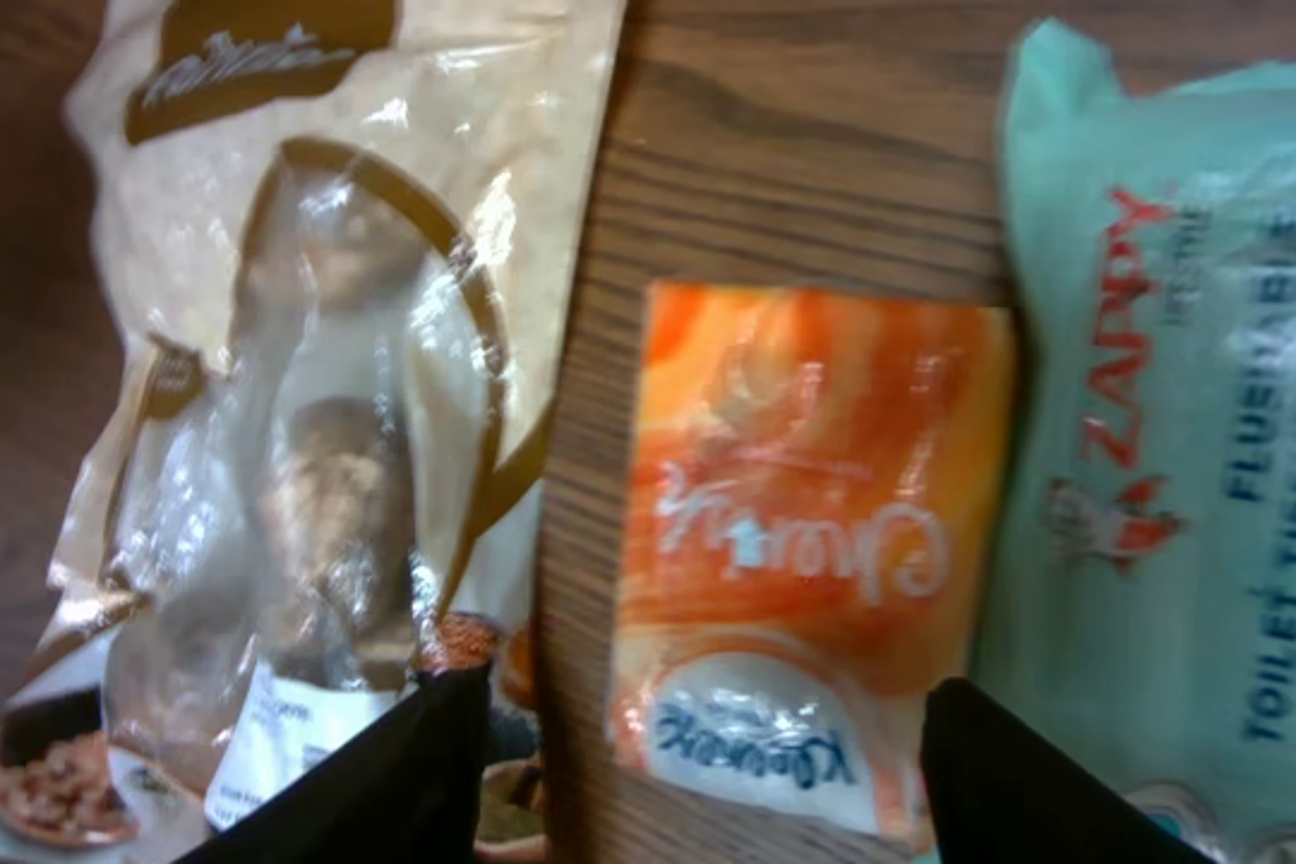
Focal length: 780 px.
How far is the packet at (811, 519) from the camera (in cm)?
11.0
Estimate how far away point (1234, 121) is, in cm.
9.0
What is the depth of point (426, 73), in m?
0.133
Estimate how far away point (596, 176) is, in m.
0.147
